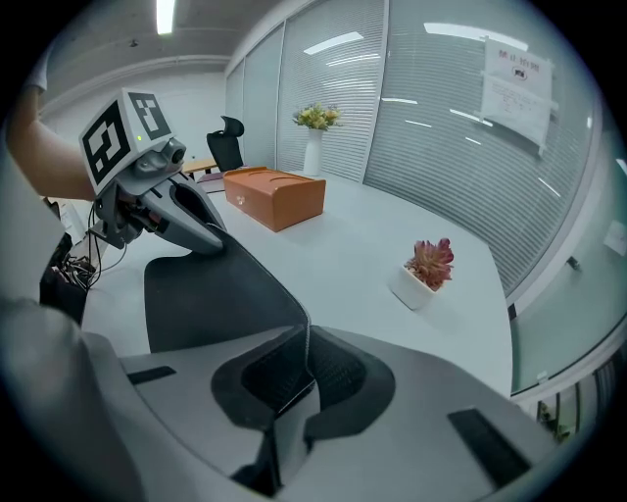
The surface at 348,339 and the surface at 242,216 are 321 mm apart.
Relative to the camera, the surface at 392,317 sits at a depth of 154 mm.
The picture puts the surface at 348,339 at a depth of 86 mm.
